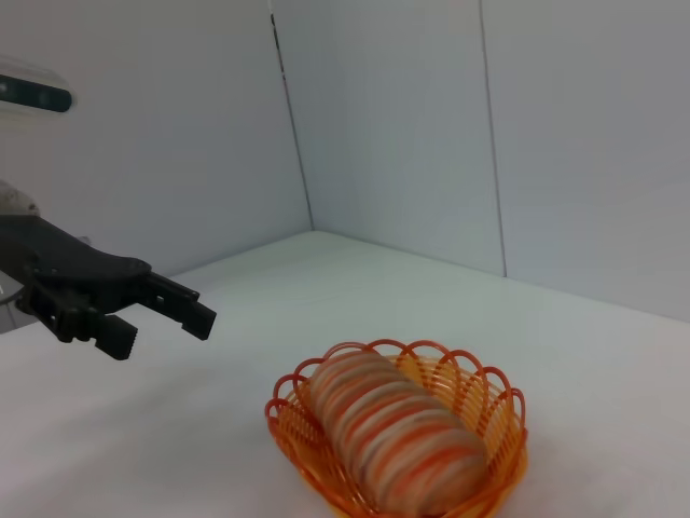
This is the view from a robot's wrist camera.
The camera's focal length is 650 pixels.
**Question:** Is the camera closer to point [231, 444] than to the bread at [395, 432]? (yes/no)
**Answer:** No

**Question:** From where this photo was taken, how far away is point [238, 214]?
**Answer:** 89.1 cm

**Question:** How far is the basket at [506, 416] located from the bread at [395, 432]?
**Answer:** 6.8 cm

